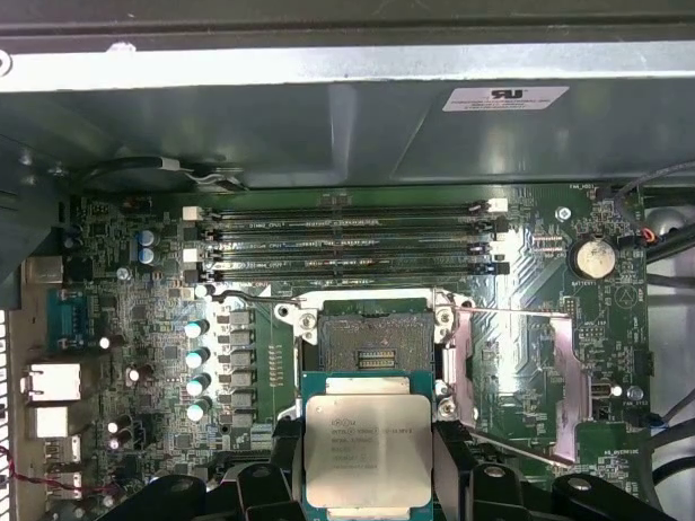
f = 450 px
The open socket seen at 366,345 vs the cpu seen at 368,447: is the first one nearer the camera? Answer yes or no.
no
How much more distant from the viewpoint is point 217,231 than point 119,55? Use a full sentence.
The extra depth of point 217,231 over point 119,55 is 14.5 cm.
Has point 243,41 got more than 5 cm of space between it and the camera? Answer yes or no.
yes
